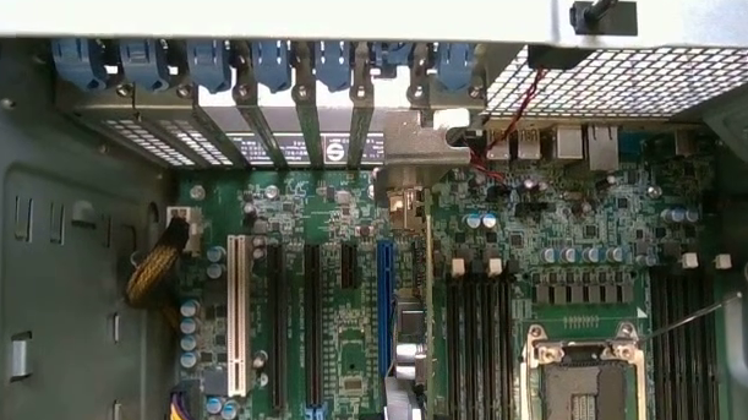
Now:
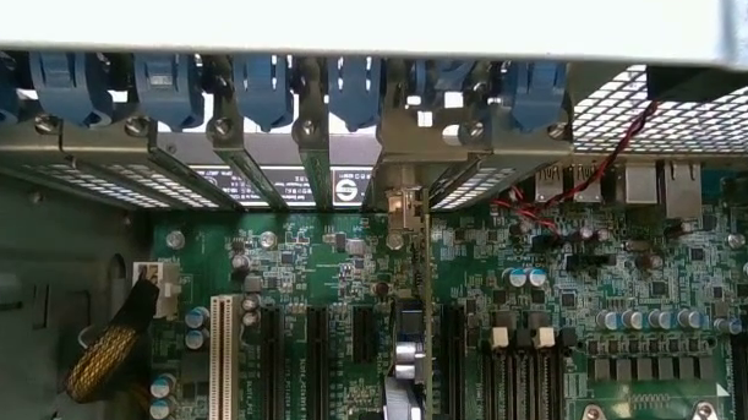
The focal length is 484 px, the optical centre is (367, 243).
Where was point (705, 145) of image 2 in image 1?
[615, 109]
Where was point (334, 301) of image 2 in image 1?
[326, 241]
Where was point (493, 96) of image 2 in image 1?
[430, 68]
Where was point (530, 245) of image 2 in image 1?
[485, 196]
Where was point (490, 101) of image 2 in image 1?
[428, 71]
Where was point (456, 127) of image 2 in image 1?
[404, 90]
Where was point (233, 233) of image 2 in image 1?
[243, 187]
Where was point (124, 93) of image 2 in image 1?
[175, 68]
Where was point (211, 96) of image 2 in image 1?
[235, 70]
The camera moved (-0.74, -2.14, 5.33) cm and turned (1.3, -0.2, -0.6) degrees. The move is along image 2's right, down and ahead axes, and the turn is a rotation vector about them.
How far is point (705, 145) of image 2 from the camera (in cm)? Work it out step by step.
Same point in image 1: (615, 109)
Lens distortion: small
Without the rotation = (615, 109) rotated by (-1.3, 0.2, 0.6) degrees = (617, 123)
Disparity in x = 617 - 705 = -88 px
Pixels from centre = 617 - 367 = 250 px
Depth = (focal length × move right - pixels from centre × move ahead) / disparity = (484 × (-0.74) - 250 × 5.33) / (-88) = (-358.16 - 1332.5) / (-88) = -1690.66 / (-88) = 19.2 cm
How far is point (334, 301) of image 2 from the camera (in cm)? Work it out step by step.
Same point in image 1: (326, 241)
Lens distortion: small
Without the rotation = (326, 241) rotated by (-1.3, 0.2, 0.6) degrees = (328, 252)
Disparity in y = 252 - 301 = -49 px
Pixels from centre = 252 - 243 = 9 px
Depth = (focal length × move down - pixels from centre × move ahead) / disparity = (484 × (-2.14) - 9 × 5.33) / (-49) = (-1035.76 - 47.97) / (-49) = -1083.73 / (-49) = 22.1 cm
